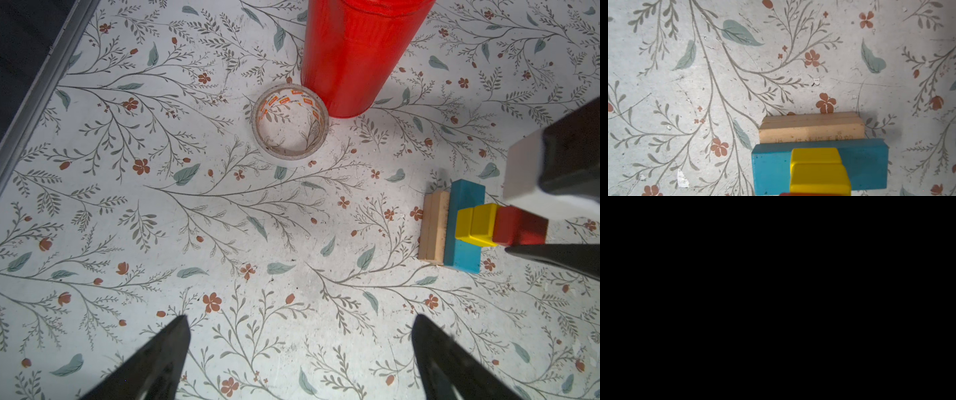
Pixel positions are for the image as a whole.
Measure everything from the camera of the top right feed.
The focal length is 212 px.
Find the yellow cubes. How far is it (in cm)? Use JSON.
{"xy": [818, 180], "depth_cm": 10.2}
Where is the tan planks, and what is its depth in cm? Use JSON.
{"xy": [810, 126], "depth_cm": 15.0}
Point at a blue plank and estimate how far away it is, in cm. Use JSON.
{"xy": [771, 170], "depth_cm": 13.8}
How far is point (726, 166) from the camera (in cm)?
18.3
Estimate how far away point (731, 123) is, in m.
0.175
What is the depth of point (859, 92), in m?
0.174
